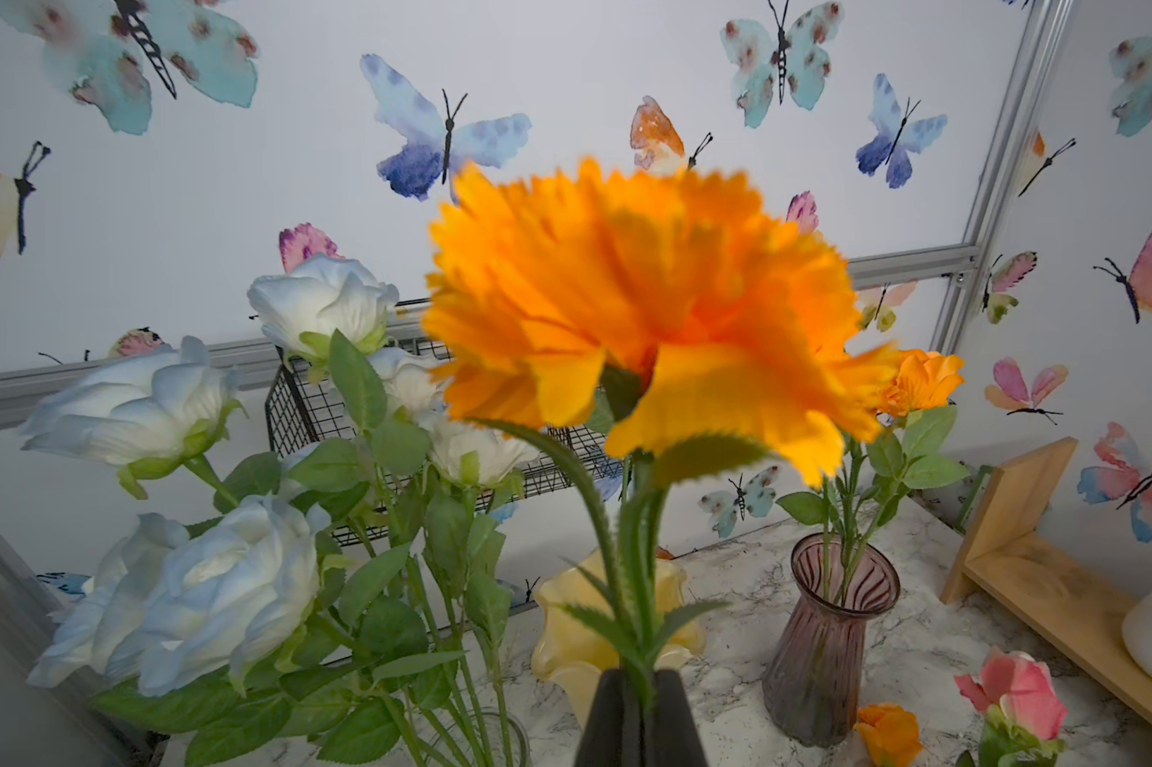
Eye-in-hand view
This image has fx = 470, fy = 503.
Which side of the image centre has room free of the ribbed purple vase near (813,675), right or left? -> left
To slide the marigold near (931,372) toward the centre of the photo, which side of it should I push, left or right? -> right
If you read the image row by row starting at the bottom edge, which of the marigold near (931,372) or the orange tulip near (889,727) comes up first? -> the orange tulip
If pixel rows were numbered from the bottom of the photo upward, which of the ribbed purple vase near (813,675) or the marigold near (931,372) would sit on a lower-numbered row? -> the ribbed purple vase
